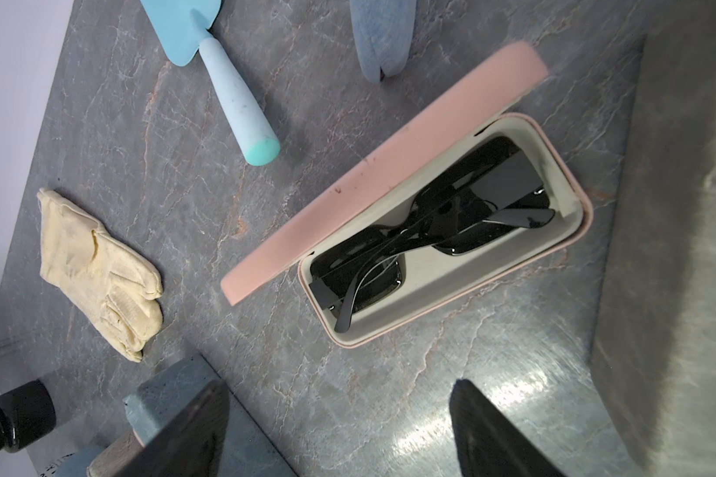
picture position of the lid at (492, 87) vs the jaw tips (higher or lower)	higher
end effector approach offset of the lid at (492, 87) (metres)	0.035
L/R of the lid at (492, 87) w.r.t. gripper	right
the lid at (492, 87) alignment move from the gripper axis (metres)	right by 0.047 / up by 0.085
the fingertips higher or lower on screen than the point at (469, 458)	higher
